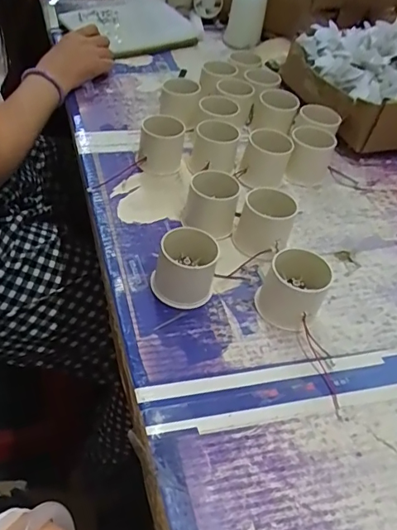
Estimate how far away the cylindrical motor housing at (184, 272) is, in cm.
44.1
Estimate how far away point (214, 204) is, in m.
0.486
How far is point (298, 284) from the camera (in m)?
0.405
